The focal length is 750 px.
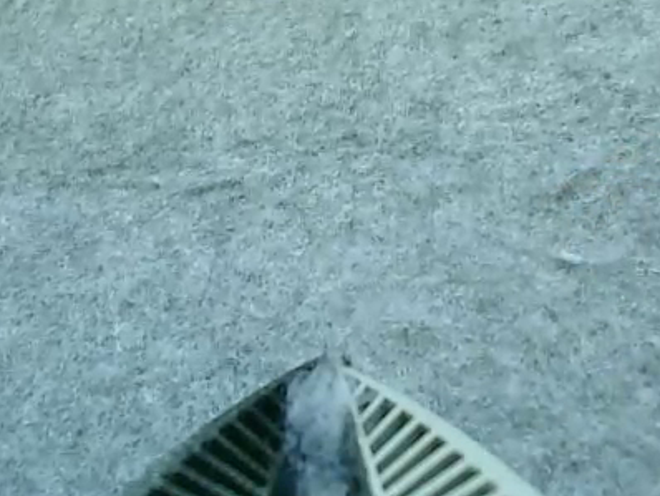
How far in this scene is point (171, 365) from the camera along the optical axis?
0.651ft

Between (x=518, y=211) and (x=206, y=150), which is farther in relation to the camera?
(x=206, y=150)

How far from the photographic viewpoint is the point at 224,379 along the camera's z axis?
0.192 metres

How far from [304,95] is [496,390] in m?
0.105

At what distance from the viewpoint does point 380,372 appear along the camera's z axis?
0.589 ft

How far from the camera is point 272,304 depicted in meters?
0.197

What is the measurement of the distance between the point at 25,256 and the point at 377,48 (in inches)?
4.83

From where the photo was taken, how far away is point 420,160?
201mm

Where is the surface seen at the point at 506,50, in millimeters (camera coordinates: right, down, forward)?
(49, -54, 207)

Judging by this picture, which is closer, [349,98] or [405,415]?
[405,415]

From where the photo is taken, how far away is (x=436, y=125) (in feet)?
0.670

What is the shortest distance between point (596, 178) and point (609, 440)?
6.4 cm

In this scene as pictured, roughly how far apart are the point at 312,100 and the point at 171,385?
0.091m

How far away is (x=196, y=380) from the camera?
0.194 metres

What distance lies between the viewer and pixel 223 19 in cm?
24.6

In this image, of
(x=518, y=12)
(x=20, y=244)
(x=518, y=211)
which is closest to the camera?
(x=518, y=211)

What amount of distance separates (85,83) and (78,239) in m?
0.058

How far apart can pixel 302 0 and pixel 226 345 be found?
113mm

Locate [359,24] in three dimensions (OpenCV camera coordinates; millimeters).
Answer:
(9, -67, 228)

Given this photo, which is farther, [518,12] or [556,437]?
[518,12]

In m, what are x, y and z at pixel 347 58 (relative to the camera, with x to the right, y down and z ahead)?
(0.005, -0.056, 0.223)

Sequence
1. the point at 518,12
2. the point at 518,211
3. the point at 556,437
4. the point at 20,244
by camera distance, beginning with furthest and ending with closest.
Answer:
the point at 20,244 → the point at 518,12 → the point at 518,211 → the point at 556,437

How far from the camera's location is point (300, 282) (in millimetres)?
197
